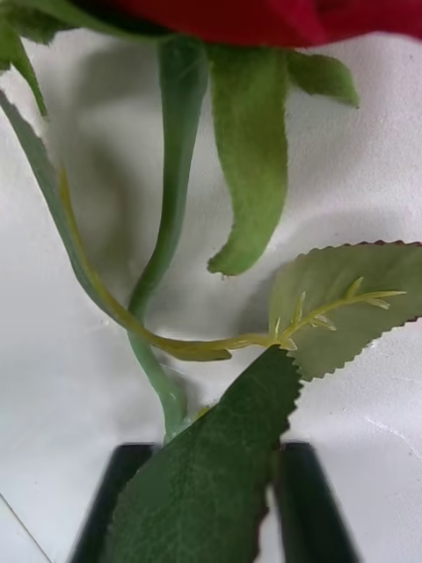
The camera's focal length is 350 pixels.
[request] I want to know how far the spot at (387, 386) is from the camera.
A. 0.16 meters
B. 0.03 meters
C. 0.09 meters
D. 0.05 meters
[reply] C. 0.09 meters
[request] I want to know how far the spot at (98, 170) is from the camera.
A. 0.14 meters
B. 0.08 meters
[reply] B. 0.08 meters
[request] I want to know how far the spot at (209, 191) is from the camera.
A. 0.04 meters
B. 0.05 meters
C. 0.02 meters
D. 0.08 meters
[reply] D. 0.08 meters
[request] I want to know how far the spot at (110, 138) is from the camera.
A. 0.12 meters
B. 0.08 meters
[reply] B. 0.08 meters
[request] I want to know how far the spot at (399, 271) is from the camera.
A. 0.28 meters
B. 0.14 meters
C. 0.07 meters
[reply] C. 0.07 meters
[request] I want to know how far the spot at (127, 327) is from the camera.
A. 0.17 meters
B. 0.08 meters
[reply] B. 0.08 meters
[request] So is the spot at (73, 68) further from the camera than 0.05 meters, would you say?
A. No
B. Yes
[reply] B. Yes
